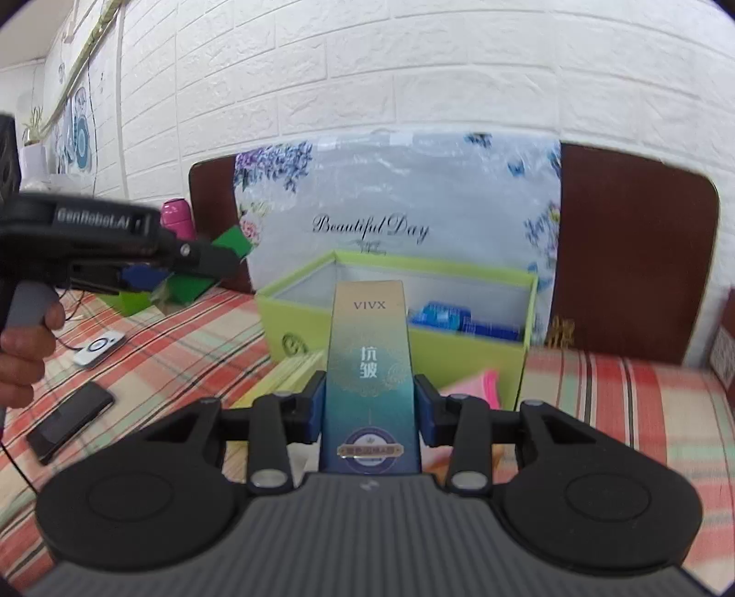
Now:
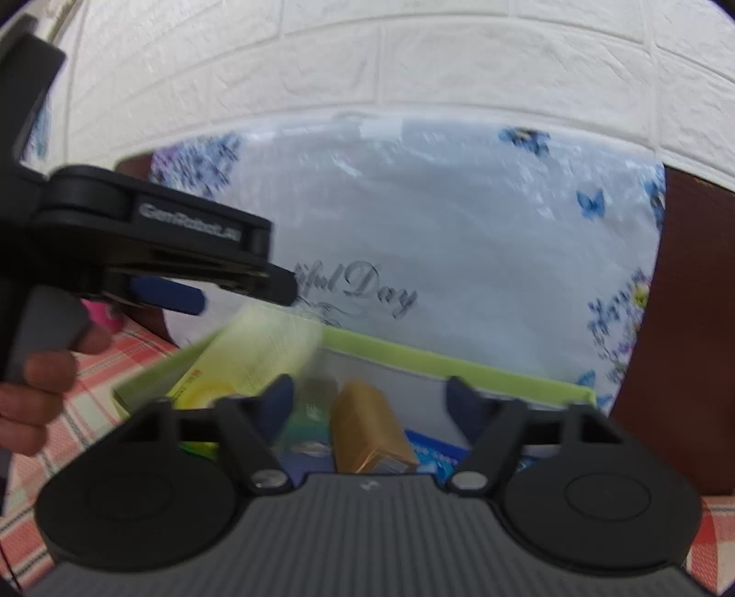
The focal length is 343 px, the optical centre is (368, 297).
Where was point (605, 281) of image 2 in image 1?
[531, 209]
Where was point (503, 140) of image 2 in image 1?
[466, 141]
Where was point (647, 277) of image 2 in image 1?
[556, 205]
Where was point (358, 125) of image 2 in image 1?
[388, 137]
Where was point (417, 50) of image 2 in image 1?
[417, 90]
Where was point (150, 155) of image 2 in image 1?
[233, 158]
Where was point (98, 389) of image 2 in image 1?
[207, 326]
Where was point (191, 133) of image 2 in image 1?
[267, 142]
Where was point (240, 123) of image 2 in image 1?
[307, 136]
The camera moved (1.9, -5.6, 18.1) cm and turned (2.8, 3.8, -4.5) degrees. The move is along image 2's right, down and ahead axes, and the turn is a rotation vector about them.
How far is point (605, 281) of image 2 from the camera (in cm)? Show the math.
Same point in image 1: (531, 209)
Lens distortion: too large to triangulate
Depth by eye ≈ 16.9 cm
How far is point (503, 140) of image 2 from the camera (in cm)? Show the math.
Same point in image 1: (466, 141)
Lens distortion: too large to triangulate
Depth by eye ≈ 17.5 cm
